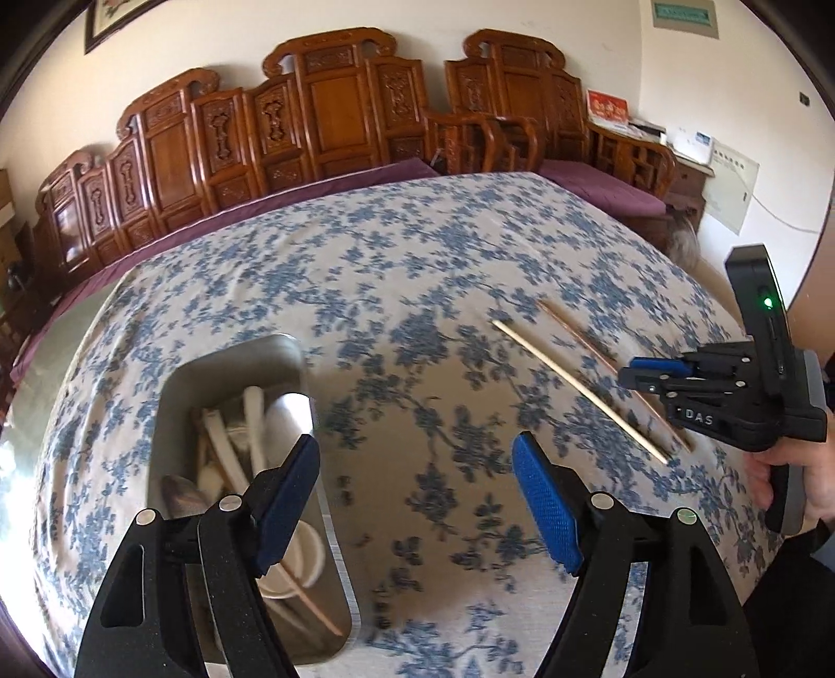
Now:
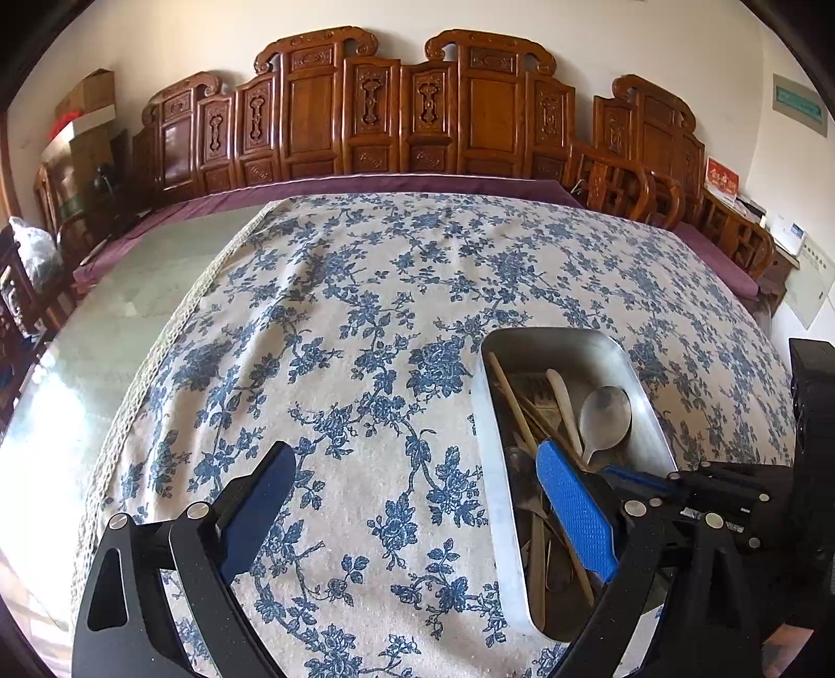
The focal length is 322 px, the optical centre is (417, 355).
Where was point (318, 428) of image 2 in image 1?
[113, 474]
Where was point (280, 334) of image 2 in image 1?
[102, 402]
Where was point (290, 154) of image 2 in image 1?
[162, 209]
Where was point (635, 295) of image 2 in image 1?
[430, 258]
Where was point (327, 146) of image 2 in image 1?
[192, 191]
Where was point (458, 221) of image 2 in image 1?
[256, 243]
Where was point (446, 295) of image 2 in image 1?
[208, 331]
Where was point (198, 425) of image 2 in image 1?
[65, 485]
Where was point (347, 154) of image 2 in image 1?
[210, 194]
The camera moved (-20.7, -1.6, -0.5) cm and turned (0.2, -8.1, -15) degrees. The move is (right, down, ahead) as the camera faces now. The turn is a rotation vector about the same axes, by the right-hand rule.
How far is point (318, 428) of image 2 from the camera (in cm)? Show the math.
Same point in image 1: (113, 474)
Lens distortion: too large to triangulate
Depth by eye ≈ 23.0 cm
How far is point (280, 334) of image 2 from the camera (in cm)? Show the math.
Same point in image 1: (102, 402)
Lens distortion: too large to triangulate
Depth by eye ≈ 29.8 cm
